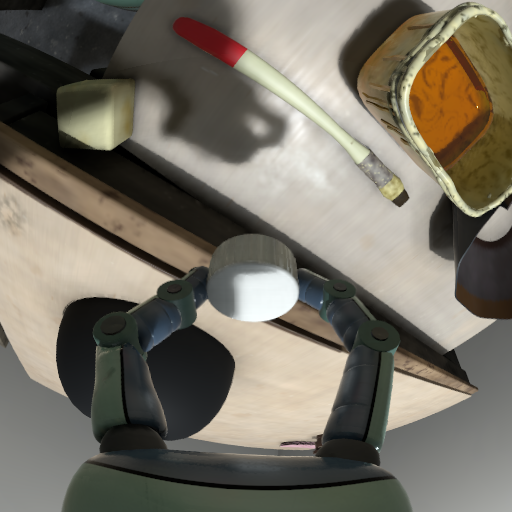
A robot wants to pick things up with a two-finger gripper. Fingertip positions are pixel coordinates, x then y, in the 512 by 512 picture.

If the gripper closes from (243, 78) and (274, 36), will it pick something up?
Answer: No

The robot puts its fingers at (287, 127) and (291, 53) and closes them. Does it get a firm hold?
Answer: Yes

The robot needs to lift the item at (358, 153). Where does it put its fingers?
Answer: [[297, 130], [330, 93]]

